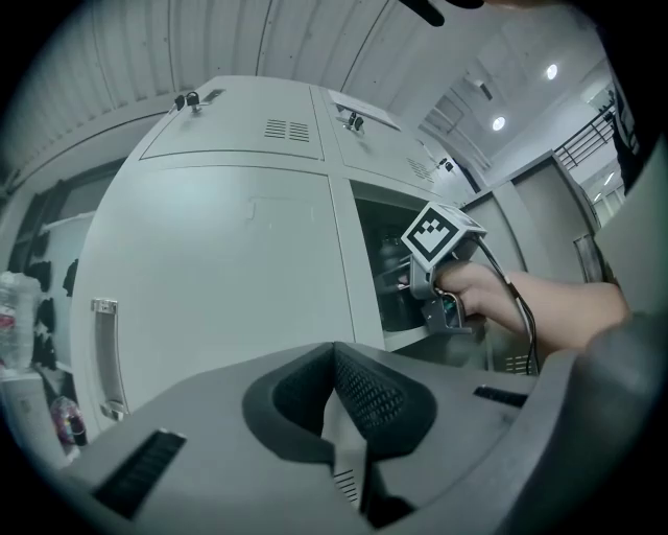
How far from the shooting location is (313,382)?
0.267 ft

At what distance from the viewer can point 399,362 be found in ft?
0.250

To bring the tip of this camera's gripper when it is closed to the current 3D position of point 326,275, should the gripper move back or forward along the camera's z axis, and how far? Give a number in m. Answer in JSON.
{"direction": "forward", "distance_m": 0.033}

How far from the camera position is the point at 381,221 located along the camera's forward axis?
289 mm

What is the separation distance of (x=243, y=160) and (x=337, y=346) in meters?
0.219

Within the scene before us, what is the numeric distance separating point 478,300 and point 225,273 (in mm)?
283

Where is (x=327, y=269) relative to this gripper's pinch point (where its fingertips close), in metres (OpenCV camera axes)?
(-0.014, -0.051, 0.035)

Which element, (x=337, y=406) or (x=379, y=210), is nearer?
(x=337, y=406)

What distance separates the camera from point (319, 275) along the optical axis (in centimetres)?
14.1

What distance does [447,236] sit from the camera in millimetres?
160

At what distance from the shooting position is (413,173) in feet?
0.940

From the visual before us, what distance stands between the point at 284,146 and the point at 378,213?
7.28 inches

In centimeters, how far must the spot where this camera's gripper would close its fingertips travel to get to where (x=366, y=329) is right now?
3.7

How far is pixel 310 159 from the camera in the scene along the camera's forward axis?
190mm

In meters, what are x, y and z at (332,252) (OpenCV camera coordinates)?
(-0.002, -0.013, 0.153)

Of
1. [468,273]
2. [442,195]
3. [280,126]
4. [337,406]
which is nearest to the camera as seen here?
[337,406]

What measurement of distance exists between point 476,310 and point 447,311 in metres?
0.044

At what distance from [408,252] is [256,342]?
269 mm

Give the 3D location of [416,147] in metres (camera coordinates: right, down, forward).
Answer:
(0.247, -0.353, 0.374)

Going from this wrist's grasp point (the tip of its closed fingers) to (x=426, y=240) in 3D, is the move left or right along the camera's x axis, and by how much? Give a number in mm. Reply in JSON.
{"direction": "right", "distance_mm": 110}

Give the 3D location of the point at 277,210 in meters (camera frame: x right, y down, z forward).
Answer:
(-0.056, -0.055, 0.147)

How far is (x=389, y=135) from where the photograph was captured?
0.331 m

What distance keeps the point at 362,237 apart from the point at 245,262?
121 millimetres

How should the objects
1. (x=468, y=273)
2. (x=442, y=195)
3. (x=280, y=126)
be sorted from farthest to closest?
1. (x=442, y=195)
2. (x=280, y=126)
3. (x=468, y=273)

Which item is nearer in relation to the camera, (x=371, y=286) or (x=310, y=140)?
(x=371, y=286)

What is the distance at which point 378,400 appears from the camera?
0.062 metres

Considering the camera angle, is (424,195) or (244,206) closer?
(244,206)
